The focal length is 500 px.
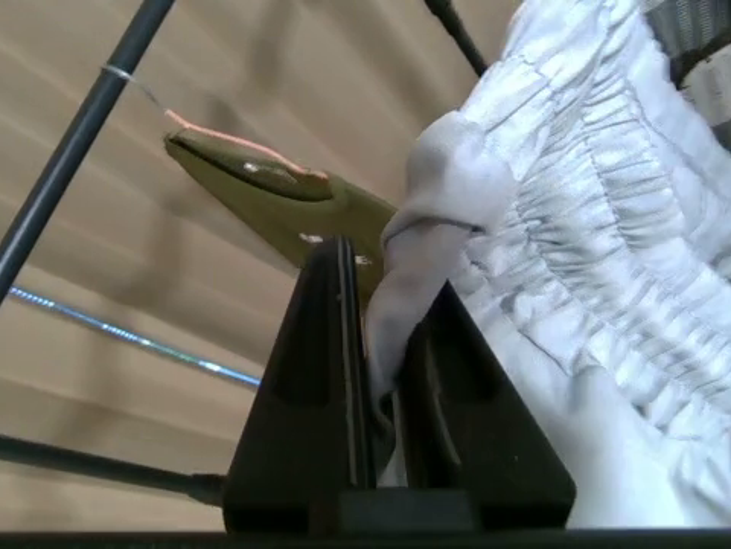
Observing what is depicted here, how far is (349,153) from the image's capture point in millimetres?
898

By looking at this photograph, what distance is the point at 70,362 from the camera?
0.600 meters

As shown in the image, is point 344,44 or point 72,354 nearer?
point 72,354

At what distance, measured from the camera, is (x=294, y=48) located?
0.776 metres

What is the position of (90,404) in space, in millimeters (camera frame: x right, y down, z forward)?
(-363, 172, 628)

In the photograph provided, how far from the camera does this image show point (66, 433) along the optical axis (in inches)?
24.02

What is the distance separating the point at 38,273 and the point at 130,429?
253mm

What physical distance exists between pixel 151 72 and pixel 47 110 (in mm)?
138

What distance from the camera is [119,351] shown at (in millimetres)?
643

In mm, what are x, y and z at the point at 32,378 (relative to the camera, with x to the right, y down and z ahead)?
(-404, 127, 570)

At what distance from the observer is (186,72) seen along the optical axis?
0.649 m

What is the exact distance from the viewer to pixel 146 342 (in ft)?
2.207

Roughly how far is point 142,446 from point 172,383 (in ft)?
0.318

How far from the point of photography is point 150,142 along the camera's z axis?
0.629m

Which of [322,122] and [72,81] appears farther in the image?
[322,122]

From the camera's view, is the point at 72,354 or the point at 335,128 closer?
the point at 72,354

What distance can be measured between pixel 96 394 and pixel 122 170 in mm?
297

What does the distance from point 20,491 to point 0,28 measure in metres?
0.548

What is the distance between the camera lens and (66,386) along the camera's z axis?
23.63 inches

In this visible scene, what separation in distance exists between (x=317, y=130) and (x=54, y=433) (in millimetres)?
595

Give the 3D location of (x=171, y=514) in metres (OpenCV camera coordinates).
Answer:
(-0.323, 0.399, 0.798)
